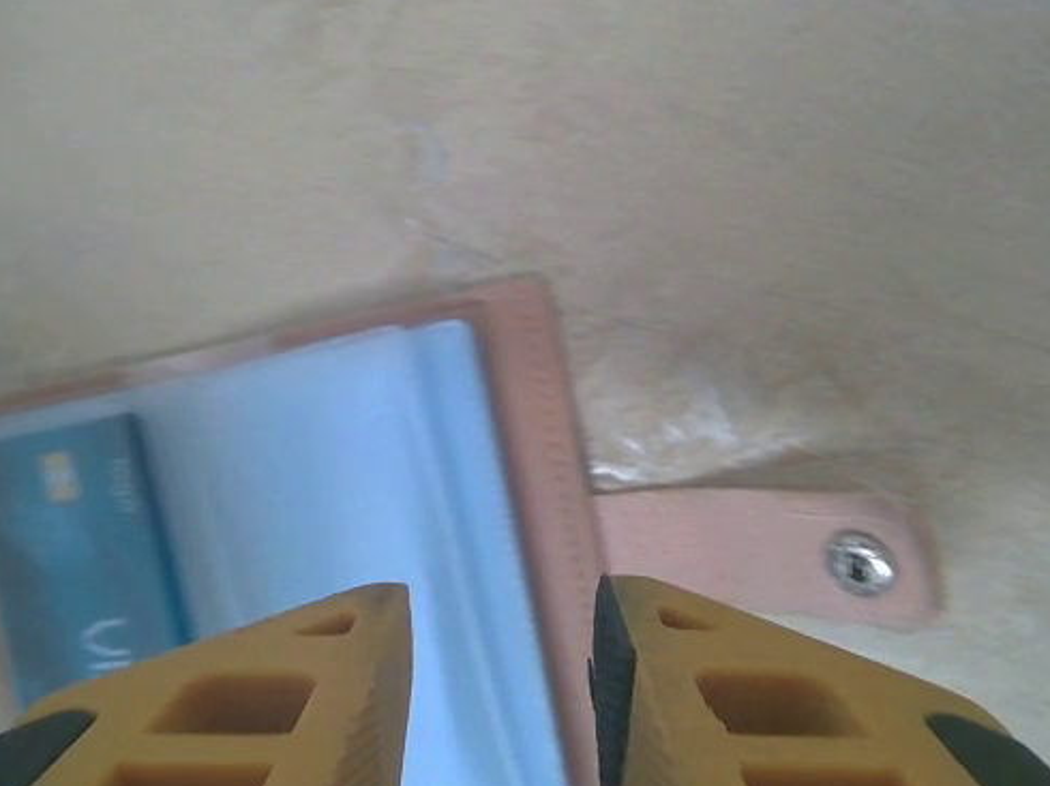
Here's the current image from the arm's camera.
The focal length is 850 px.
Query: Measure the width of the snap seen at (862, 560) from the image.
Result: 1.2 centimeters
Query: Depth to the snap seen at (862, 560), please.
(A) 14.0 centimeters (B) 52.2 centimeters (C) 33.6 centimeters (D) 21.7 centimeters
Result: (A) 14.0 centimeters
